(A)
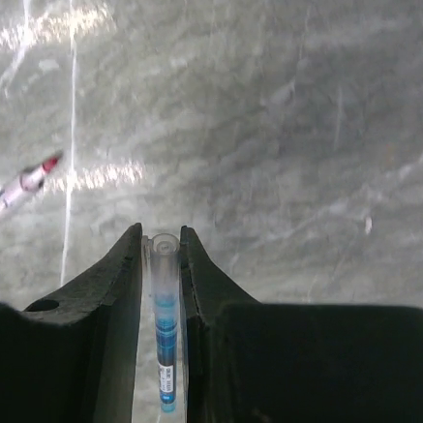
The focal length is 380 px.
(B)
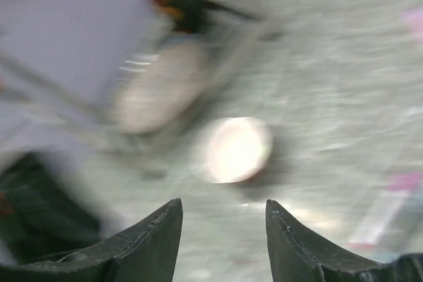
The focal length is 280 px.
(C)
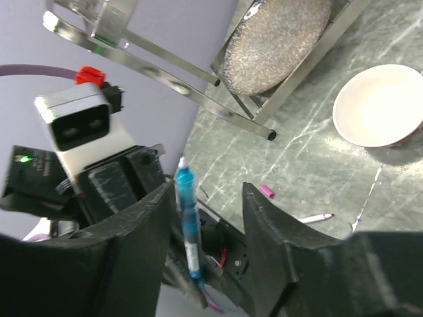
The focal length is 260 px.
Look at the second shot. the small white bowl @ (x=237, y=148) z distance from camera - 0.498 m.
